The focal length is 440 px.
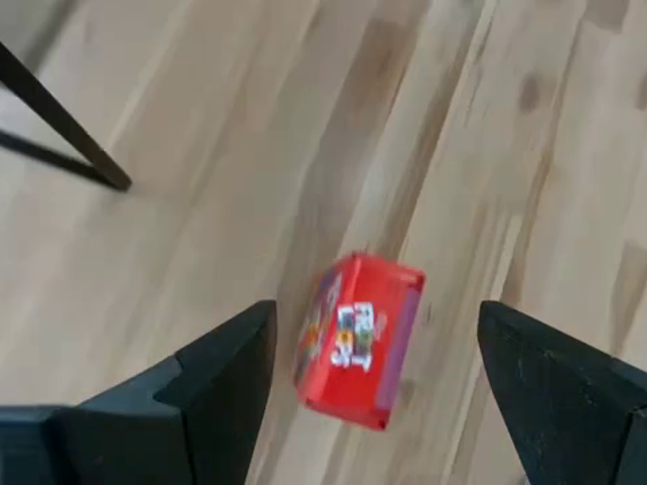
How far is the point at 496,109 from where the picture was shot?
36.4 centimetres

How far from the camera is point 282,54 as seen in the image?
34.6 centimetres

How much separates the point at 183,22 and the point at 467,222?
10.63 inches

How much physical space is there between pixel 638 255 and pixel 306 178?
0.290 meters

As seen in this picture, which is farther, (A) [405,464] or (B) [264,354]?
(A) [405,464]

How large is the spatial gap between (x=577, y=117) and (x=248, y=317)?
1.277 feet

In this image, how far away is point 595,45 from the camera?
38.9cm

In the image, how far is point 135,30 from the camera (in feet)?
1.095

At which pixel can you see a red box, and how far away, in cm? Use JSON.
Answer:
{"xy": [359, 338], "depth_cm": 19.1}

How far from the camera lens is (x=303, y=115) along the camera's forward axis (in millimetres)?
340

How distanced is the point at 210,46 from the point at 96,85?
88mm

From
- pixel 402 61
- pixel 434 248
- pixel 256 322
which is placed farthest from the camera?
pixel 402 61

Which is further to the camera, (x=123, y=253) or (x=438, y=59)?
(x=438, y=59)

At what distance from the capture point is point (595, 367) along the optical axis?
6.8cm

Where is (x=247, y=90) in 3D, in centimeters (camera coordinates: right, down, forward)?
(-5.8, -11.6, 33.8)

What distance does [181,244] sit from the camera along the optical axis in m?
0.313

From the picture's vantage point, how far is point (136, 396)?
0.202ft

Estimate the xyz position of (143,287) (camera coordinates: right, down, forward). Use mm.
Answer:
(-123, 31, 304)
